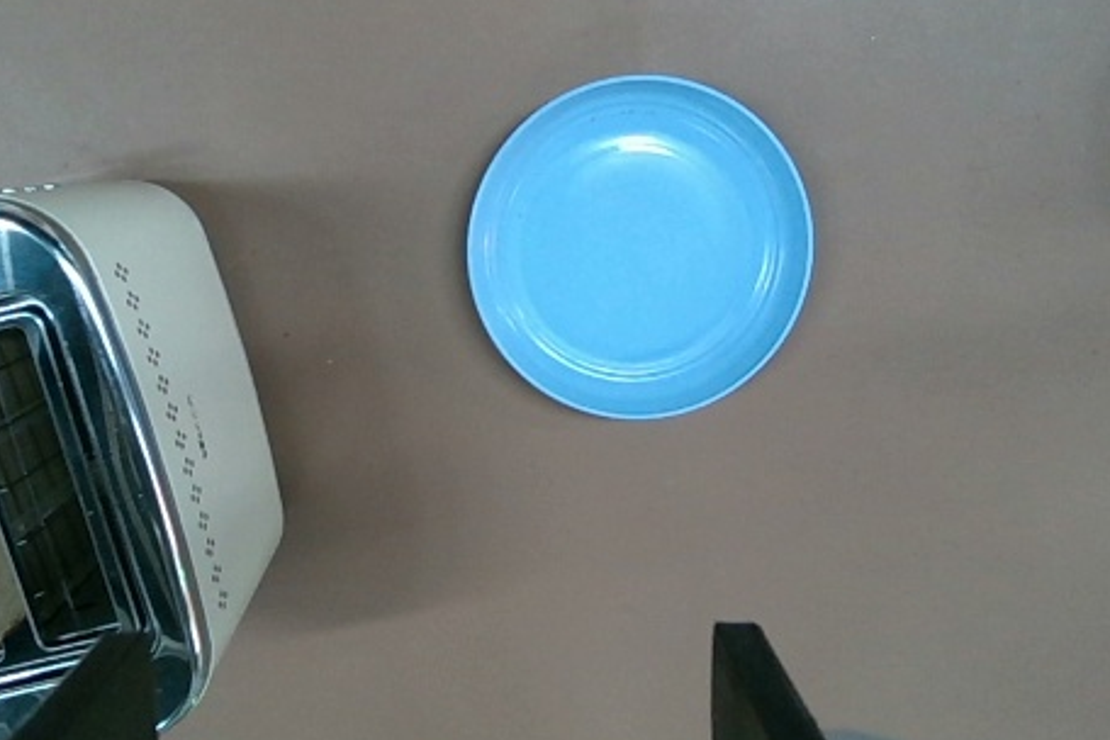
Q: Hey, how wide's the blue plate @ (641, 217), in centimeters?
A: roughly 19.9 cm
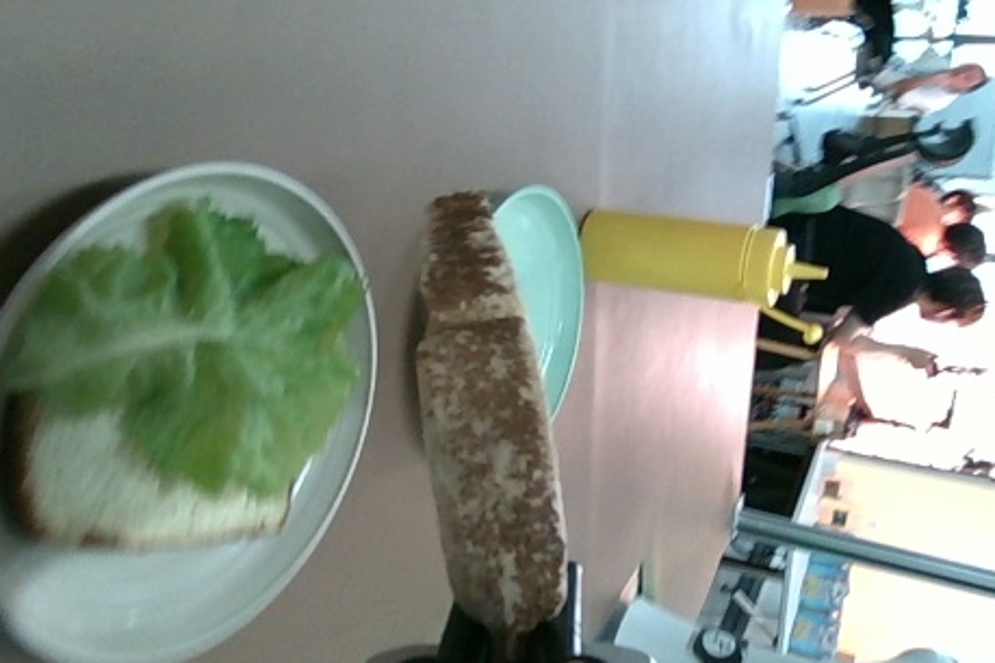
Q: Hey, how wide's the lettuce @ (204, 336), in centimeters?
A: roughly 12.5 cm
